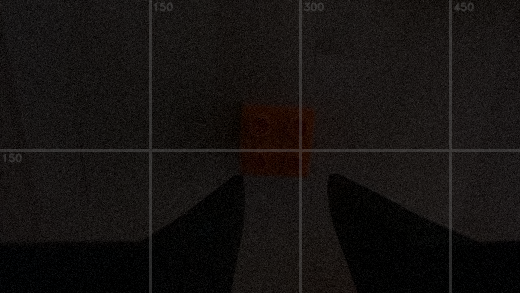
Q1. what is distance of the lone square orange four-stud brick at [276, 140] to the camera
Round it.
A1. 4 inches.

